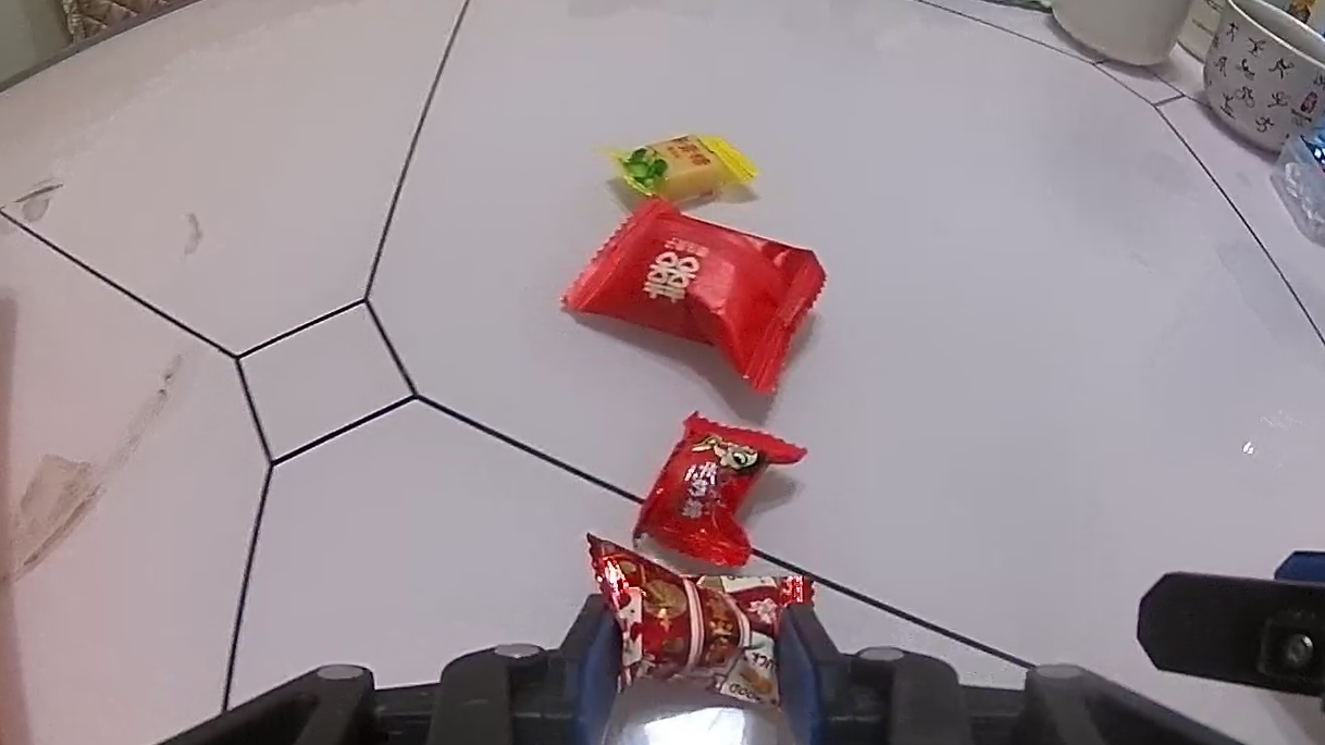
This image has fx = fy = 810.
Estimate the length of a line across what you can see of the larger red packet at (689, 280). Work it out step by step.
Real size ≈ 6.3 cm
Opposite edges: (605, 243), (801, 330)
Size in the image = √((801 - 605)² + (330 - 243)²) = 214 px
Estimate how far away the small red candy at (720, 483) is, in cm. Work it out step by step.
Real size ≈ 3.5 cm
Opposite edges: (682, 557), (749, 429)
Size in the image = √((749 - 682)² + (557 - 429)²) = 144 px
Distance = focal length · real size / size in the image = 810 · 3.5 / 144 = 19.7 cm
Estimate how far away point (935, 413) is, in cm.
22.6
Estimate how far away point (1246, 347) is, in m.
0.259
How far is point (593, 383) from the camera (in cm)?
22.3
